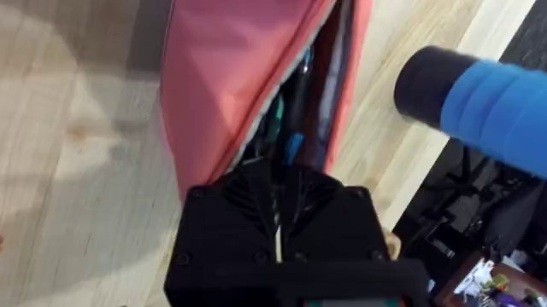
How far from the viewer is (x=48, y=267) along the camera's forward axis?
0.770 feet

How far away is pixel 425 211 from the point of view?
2.273m

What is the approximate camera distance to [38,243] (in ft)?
0.730

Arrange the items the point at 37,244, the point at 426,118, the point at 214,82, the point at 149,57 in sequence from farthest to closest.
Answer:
the point at 426,118 → the point at 37,244 → the point at 149,57 → the point at 214,82

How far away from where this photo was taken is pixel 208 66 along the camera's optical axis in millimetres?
154

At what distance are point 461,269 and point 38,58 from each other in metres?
1.219

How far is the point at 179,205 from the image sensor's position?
0.262 m

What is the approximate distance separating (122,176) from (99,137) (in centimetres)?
3.5

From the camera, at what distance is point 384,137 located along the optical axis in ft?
1.129

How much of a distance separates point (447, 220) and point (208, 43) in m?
2.641

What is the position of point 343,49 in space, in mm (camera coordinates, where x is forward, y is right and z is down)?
(147, 31, -47)

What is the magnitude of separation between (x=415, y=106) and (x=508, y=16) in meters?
0.168

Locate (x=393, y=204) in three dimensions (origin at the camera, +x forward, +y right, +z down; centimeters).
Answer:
(41.9, 15.6, 7.4)

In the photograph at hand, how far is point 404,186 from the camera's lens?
41.0 centimetres

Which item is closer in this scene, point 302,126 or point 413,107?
point 302,126

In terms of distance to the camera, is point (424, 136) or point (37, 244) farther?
point (424, 136)

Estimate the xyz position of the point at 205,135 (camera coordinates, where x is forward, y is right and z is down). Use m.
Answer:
(0.178, -0.041, -0.008)

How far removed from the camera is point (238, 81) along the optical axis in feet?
0.510

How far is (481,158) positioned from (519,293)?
1455 millimetres

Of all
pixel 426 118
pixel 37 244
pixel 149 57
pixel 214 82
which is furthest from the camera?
pixel 426 118

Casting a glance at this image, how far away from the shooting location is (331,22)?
150mm

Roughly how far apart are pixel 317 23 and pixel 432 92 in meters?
0.175

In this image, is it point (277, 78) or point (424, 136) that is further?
point (424, 136)
